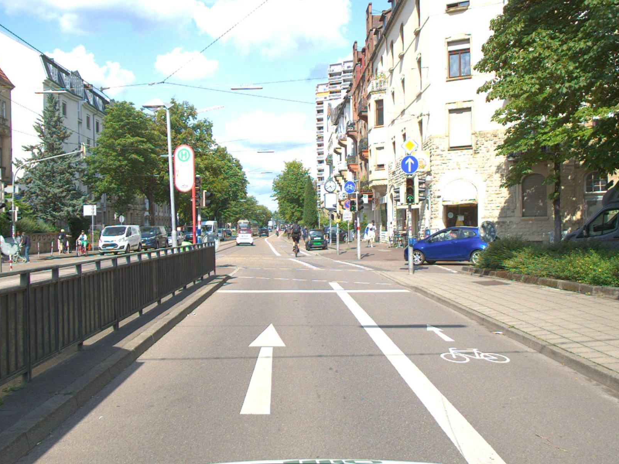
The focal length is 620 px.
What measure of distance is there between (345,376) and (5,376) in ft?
10.3

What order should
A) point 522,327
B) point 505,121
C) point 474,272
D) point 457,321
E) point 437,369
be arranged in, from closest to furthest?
1. point 437,369
2. point 522,327
3. point 457,321
4. point 474,272
5. point 505,121

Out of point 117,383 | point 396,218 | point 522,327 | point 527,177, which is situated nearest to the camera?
point 117,383

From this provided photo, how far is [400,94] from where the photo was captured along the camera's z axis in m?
42.7

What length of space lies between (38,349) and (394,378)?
342 centimetres

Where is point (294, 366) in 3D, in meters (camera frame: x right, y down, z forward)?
(-0.16, 1.41, 6.86)

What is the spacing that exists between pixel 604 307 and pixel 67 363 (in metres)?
8.44

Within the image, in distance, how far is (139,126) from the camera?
55.8 metres

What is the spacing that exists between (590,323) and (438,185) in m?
24.5

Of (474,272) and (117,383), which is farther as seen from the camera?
(474,272)

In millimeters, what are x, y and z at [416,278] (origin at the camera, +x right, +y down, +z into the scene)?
(3137, 1311, 18372)

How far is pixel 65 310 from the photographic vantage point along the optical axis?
21.1 feet

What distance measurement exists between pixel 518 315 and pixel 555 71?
5.80 metres

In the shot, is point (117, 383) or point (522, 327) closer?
point (117, 383)

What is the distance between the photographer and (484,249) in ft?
64.5

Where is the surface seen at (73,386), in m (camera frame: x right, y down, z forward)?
(-2.06, 1.28, 5.43)

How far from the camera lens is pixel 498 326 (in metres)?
9.70

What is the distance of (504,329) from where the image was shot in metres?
9.42

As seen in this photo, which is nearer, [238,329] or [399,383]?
[399,383]

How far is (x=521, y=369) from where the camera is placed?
684 centimetres

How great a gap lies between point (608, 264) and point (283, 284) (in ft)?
26.4

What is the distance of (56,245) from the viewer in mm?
48944

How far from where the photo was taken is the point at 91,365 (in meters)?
6.16
